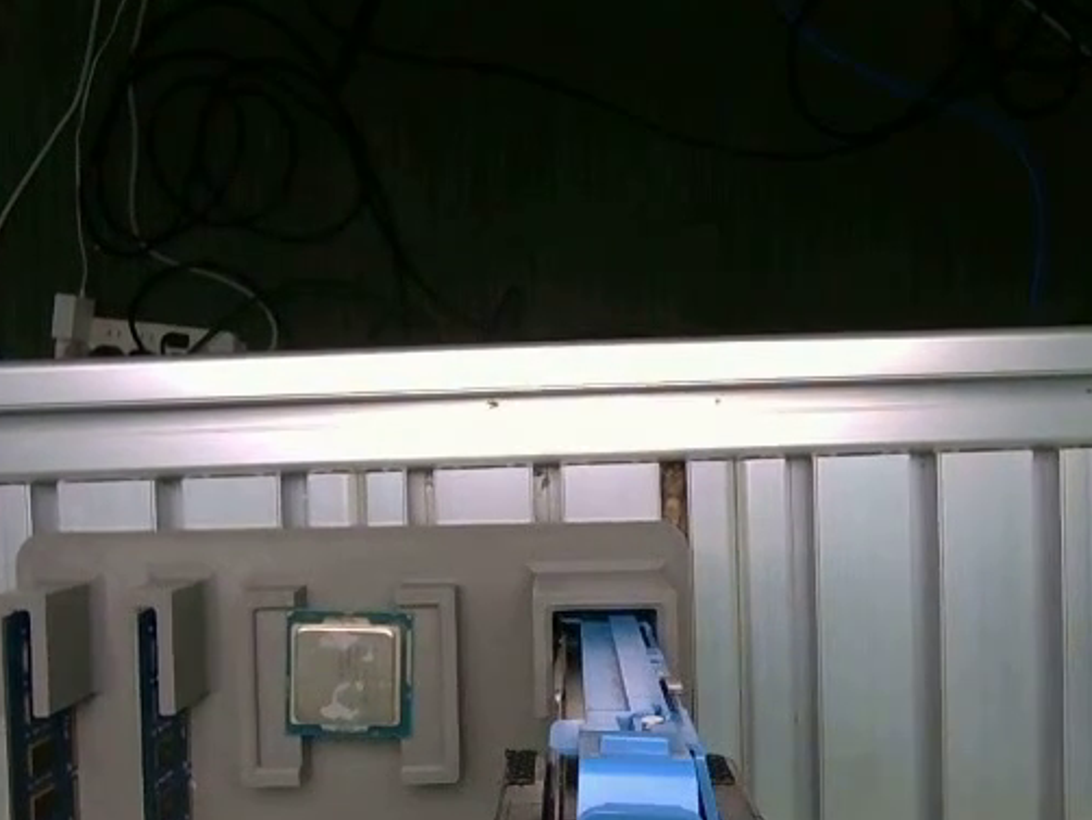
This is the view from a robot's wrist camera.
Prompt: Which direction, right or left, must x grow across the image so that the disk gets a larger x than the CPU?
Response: right

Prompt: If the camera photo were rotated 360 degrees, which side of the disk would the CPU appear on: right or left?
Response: left

